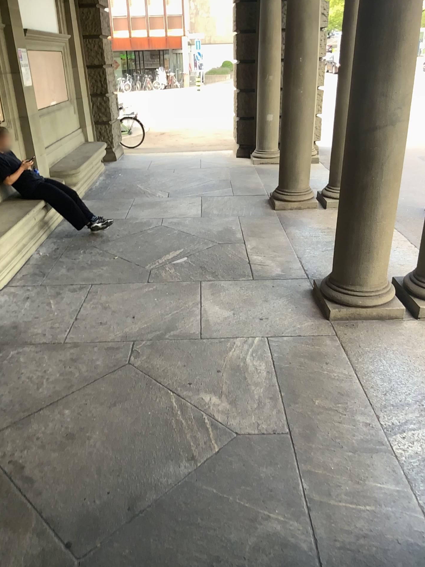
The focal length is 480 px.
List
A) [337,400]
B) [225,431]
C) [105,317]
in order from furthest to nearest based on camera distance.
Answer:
[105,317] > [337,400] > [225,431]

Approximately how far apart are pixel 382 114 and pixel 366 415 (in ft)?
6.41

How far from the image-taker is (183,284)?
4.35 meters

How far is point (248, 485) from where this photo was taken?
2.30 m

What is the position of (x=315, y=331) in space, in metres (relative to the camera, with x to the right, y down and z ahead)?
(0.77, 0.36, 3.57)

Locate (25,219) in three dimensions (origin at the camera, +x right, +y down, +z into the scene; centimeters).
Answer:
(-186, -64, 470)

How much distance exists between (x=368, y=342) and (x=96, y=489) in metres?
2.10

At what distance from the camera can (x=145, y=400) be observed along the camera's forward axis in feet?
9.44

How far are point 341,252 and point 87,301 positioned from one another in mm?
2134

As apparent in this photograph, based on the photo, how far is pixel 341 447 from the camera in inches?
98.7

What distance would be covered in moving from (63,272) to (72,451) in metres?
2.44

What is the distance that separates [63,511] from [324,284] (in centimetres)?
246

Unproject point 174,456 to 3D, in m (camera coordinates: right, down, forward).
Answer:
(-0.20, 0.89, 2.47)

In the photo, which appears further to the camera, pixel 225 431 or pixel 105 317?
pixel 105 317

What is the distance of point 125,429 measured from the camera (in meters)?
2.65

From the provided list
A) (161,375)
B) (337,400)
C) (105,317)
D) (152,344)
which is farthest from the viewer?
(105,317)

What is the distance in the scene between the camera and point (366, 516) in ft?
7.00

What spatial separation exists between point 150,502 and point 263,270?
2.76 meters

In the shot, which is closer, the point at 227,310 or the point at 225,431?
the point at 225,431

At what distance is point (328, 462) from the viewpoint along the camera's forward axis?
2.42m

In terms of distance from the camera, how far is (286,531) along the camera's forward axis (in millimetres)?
2075

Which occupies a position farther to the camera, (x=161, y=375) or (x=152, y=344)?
(x=152, y=344)

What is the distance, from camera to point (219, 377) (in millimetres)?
3070
